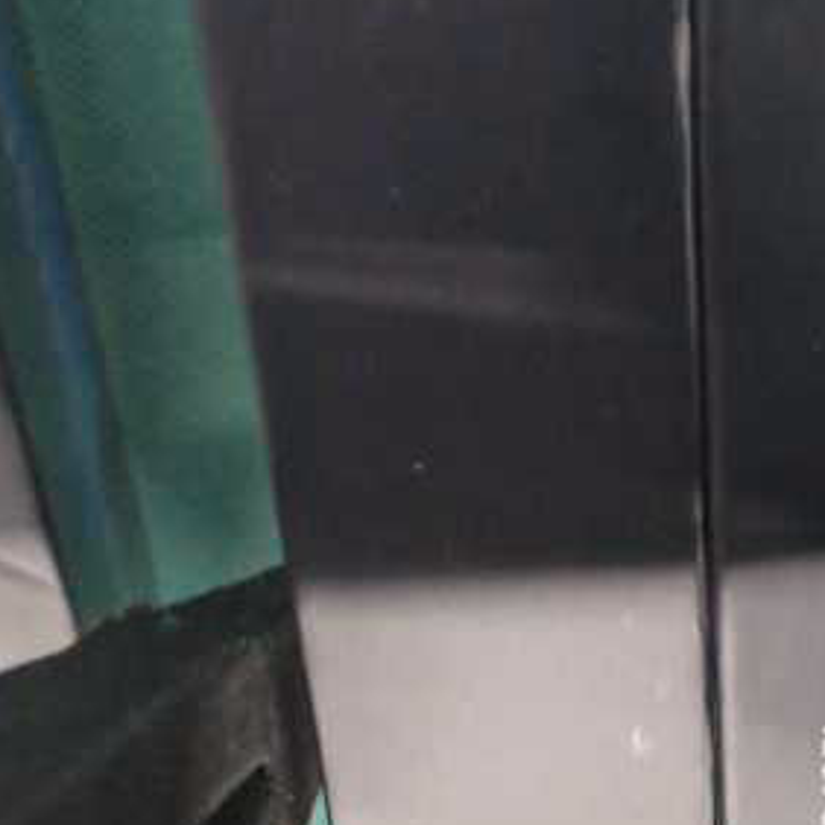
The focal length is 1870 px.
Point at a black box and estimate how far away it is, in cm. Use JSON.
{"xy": [446, 24], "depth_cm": 11.4}
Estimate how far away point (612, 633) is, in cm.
13.9
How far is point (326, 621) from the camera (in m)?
0.14
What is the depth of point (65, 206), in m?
0.22
